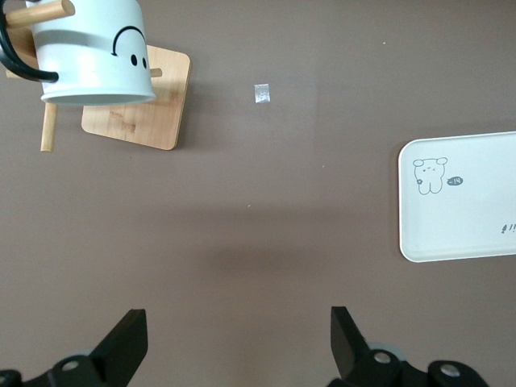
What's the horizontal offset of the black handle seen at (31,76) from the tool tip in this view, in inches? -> 6.1 inches to the left, approximately.
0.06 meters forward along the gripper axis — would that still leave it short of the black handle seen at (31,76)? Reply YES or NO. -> YES
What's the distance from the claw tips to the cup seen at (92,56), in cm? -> The cup seen at (92,56) is 22.3 centimeters away.
